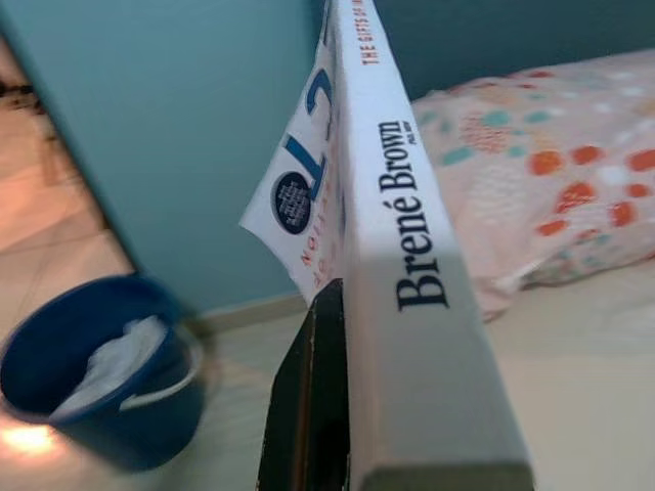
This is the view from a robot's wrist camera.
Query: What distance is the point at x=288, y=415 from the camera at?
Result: 0.068 metres
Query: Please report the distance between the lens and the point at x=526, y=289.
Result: 0.477 metres
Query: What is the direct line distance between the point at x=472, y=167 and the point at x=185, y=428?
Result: 0.733 metres
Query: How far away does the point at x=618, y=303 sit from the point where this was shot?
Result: 0.449 metres
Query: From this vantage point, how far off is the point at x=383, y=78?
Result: 0.115 metres
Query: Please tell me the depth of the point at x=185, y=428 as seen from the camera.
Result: 0.825 metres
